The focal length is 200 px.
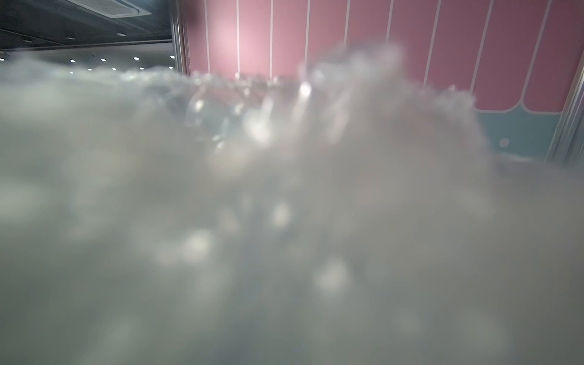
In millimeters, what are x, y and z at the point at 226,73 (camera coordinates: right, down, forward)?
(-192, -302, 640)

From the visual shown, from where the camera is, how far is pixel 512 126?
49.7 centimetres

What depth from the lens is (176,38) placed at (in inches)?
24.83

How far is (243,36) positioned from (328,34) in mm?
247

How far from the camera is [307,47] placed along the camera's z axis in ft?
1.896

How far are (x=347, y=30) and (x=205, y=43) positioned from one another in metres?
0.422

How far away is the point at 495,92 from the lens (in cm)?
49.5

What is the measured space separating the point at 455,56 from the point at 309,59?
36.4 centimetres

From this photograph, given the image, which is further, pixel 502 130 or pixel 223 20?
pixel 223 20

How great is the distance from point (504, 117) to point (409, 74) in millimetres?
242

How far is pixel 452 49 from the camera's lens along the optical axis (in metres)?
0.501

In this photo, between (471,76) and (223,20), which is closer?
(471,76)

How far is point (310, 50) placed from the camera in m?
0.580

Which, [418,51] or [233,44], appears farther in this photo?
[233,44]

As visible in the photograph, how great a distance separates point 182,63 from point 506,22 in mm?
855

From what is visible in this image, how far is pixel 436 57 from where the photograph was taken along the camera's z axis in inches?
20.18

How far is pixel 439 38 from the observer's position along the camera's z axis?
0.503m

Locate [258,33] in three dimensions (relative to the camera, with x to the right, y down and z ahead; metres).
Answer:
(-0.083, -0.389, 0.593)

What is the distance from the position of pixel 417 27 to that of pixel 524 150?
0.388 meters

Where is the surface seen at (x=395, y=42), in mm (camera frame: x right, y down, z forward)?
(280, -325, 528)

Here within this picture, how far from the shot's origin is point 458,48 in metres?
0.497
